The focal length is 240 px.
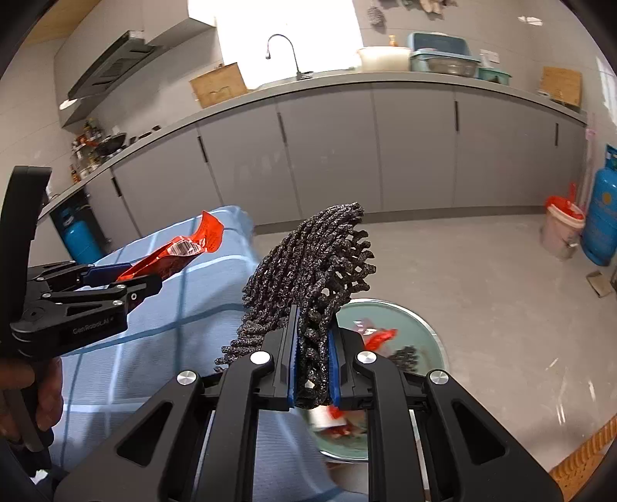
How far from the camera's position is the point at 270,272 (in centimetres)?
14.6

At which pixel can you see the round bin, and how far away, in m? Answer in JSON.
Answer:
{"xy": [428, 340], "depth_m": 0.276}

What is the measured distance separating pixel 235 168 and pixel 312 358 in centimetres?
119.3

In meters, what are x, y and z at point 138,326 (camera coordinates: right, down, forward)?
(-0.227, 0.096, 0.247)

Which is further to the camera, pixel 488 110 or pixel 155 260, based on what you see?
pixel 488 110

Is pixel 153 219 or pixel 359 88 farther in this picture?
pixel 153 219

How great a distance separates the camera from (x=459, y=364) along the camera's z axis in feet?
1.862

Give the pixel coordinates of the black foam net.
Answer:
[312,278]

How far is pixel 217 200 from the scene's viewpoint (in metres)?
1.245

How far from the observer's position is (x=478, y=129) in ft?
2.719

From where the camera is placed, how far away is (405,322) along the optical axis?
306 millimetres

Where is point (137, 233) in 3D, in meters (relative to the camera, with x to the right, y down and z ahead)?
(-1.293, -0.155, 1.444)

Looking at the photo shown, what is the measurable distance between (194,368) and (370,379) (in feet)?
0.617

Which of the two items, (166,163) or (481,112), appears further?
(166,163)

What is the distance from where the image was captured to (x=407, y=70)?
0.773m

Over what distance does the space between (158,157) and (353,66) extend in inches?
52.29

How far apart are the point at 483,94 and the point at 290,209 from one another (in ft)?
3.924

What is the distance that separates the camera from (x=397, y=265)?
0.970 metres

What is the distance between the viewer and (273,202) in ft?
4.009
